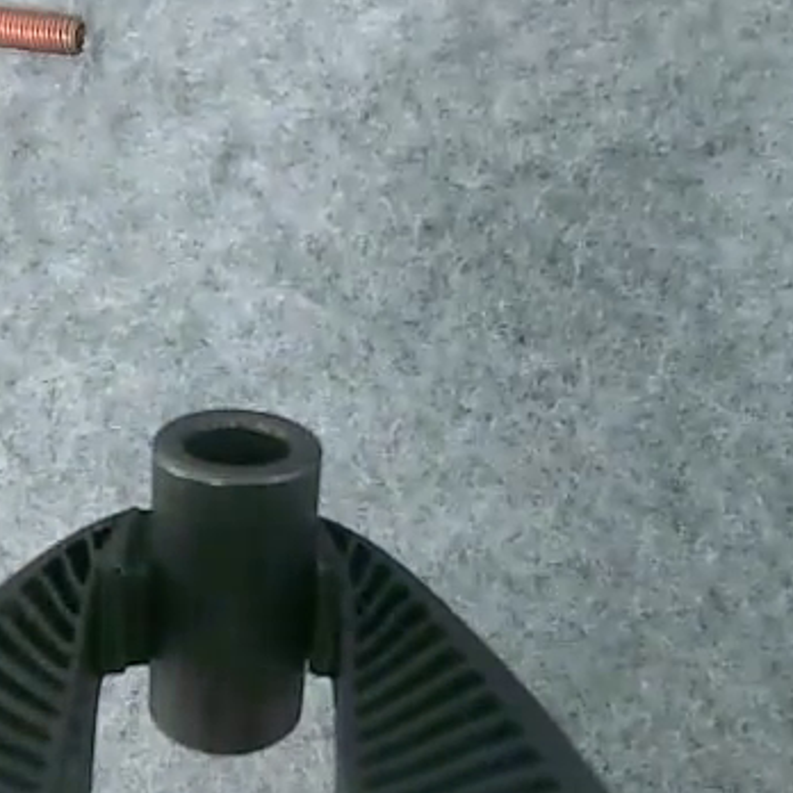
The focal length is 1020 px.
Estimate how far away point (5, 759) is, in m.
0.089
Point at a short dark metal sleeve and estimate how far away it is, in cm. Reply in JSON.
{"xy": [233, 518], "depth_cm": 11.4}
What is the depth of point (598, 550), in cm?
21.6
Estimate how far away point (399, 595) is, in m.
0.116
